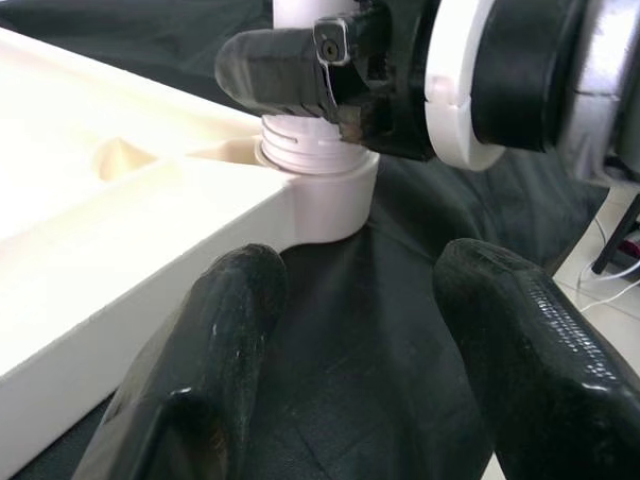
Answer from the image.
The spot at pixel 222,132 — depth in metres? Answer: 0.199
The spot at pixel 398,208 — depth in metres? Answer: 0.215
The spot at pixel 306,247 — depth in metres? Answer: 0.189
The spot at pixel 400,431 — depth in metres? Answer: 0.126
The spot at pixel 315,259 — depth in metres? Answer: 0.184
